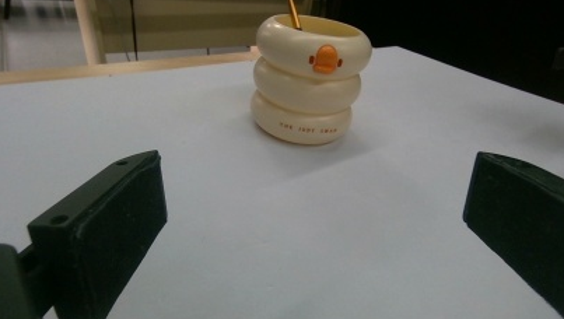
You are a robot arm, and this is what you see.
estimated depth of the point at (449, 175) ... 11.3 inches.
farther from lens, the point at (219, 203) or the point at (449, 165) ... The point at (449, 165).
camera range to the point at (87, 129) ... 10.6 inches.
